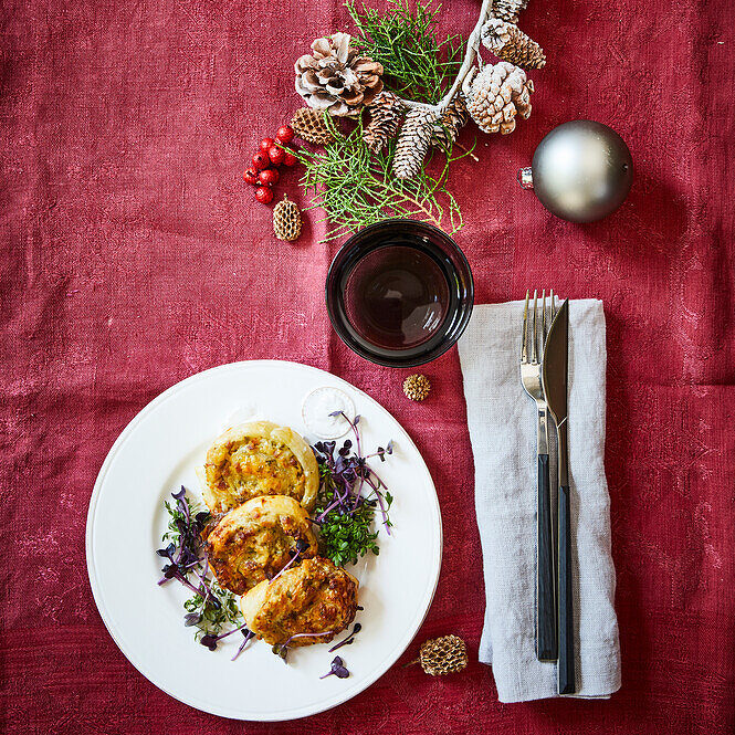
In the real scene, the table knife at x=565, y=512 and the dark glass tumbler at x=400, y=293 are separated by 0.17 m, point to point.
In this image, the depth of the dark glass tumbler at x=400, y=293 is roughly 0.54 m.
The camera sees the silver fork at x=544, y=507 at a depth of 0.57 m.
A straight line from the spot at x=157, y=240 to the white ceramic plate at x=161, y=607 would be 0.22 m long.
The silver fork at x=544, y=507 and the spot at x=58, y=396 sit about 0.31 m from each other.
